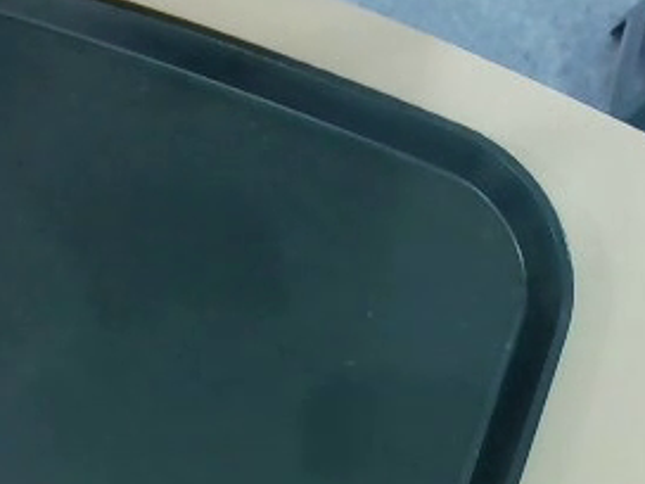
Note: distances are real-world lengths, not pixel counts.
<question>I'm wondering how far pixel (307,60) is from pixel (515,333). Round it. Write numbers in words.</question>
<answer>thirteen centimetres</answer>
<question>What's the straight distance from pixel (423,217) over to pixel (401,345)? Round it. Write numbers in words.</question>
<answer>five centimetres</answer>
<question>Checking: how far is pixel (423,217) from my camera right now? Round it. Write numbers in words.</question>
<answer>thirty-one centimetres</answer>
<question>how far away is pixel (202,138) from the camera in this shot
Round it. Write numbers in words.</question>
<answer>thirty-one centimetres</answer>
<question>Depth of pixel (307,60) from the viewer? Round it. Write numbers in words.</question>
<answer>thirty-two centimetres</answer>
